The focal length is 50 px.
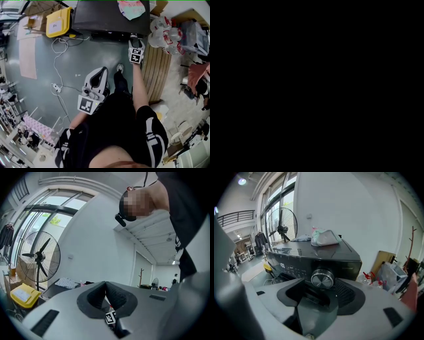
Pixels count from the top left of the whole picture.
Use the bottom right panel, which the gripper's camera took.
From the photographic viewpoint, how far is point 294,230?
1179mm

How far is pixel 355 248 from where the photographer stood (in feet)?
3.153

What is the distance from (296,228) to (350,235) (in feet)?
4.175

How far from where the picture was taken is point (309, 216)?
3.147ft

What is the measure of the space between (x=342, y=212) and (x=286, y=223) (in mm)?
1314

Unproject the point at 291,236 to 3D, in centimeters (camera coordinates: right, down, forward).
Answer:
(-77.1, -53.4, 123.4)

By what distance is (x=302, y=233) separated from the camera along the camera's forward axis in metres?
1.200

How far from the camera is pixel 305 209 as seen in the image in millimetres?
892

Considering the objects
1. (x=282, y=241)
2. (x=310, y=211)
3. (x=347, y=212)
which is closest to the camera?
(x=347, y=212)

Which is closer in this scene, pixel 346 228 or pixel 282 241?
pixel 346 228

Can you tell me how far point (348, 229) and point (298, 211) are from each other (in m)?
1.251

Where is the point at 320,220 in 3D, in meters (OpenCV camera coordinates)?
(0.020, -0.749, 0.943)

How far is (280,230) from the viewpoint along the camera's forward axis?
880 mm

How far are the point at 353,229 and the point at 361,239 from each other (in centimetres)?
26.2

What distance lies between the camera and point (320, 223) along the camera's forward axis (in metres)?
0.967

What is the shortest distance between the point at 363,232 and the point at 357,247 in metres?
0.341

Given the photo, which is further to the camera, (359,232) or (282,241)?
(282,241)

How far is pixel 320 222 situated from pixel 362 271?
64.65 inches

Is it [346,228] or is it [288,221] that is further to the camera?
[288,221]

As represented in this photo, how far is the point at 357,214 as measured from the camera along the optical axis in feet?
2.098

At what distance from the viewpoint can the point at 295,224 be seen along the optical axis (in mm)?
1072

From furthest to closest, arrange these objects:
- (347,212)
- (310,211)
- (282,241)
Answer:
(282,241), (310,211), (347,212)

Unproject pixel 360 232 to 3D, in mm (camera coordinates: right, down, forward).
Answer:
(834, -462, 783)
